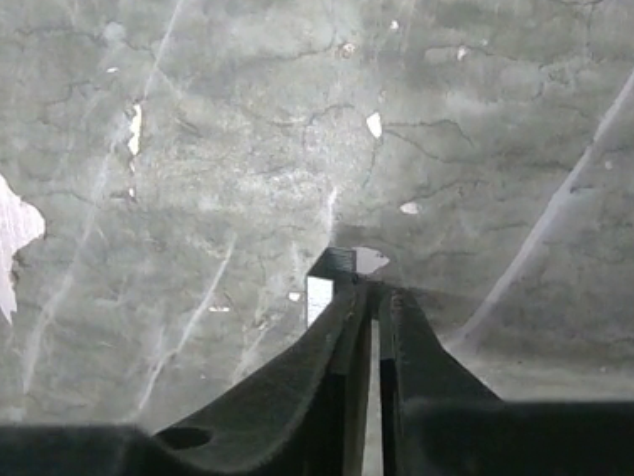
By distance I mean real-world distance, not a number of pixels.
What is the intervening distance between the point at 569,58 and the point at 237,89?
0.200 ft

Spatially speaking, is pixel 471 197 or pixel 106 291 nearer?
pixel 471 197

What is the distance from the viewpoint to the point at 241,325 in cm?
16.5

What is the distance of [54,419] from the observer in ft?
0.634

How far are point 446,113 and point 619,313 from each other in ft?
0.175

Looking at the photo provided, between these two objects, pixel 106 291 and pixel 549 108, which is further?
pixel 106 291

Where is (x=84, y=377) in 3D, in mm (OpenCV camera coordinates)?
(-55, 33, 184)

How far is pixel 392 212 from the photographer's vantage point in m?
0.143

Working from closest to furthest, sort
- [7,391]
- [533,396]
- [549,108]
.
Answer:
[549,108] → [533,396] → [7,391]

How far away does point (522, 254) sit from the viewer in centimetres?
13.9

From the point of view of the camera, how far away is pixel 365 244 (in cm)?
14.7

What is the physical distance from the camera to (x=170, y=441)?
2.92 inches

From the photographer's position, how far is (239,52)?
136 millimetres

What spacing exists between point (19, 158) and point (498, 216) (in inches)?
3.94

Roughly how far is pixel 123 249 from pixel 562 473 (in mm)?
142

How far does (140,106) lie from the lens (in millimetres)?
147

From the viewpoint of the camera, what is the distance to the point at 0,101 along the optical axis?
155 millimetres

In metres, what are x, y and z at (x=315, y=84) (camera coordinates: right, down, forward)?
(0.000, -0.028, 0.135)

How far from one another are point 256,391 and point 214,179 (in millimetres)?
66

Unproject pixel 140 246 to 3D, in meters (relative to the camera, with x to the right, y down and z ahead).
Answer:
(-0.037, 0.002, 0.162)

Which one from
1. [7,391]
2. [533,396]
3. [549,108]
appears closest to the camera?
[549,108]

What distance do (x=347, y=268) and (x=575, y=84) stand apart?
0.191 ft
